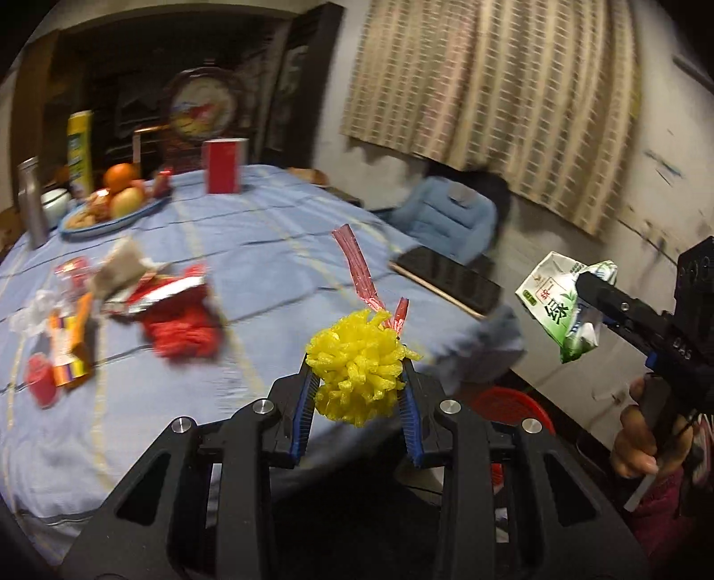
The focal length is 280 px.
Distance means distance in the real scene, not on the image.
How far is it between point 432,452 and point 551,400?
4.495 feet

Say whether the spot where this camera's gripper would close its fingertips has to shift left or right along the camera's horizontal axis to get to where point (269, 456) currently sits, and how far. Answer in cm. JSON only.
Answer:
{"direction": "left", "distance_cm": 2.4}

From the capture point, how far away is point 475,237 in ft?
3.300

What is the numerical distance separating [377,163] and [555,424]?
1.716m

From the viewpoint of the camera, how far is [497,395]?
0.498 m

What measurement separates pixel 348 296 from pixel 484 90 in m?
1.034

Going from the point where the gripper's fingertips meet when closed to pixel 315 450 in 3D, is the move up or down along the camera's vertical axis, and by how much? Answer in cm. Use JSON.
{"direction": "down", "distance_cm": 9.0}

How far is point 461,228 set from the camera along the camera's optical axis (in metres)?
1.072

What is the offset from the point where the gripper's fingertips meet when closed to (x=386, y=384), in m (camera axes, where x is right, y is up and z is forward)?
(0.010, 0.000, -0.039)

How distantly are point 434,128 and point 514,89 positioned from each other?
0.401 metres

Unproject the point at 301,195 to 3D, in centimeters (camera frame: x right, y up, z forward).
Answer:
(-14.2, 22.8, 65.7)

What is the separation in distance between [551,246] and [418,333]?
94.0 cm

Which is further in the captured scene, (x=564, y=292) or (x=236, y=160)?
(x=236, y=160)

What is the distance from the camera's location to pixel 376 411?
99 mm

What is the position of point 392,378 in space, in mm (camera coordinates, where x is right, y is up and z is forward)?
(12, -33, 94)

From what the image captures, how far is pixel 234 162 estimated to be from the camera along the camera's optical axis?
590 millimetres

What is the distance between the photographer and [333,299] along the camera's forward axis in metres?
0.337

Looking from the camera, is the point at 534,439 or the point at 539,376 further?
the point at 539,376

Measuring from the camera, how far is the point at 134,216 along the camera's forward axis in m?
0.421

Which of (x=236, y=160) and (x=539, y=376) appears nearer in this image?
(x=236, y=160)

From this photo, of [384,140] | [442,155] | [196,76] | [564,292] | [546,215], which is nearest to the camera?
[564,292]

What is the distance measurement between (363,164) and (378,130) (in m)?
0.282

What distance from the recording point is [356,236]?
1.659ft

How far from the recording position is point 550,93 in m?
0.611

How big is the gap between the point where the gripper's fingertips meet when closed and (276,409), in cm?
6.0

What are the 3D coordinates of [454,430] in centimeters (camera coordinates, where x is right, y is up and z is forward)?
(2.8, -4.2, 6.8)

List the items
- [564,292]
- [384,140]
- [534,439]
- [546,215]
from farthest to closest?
[384,140]
[546,215]
[564,292]
[534,439]
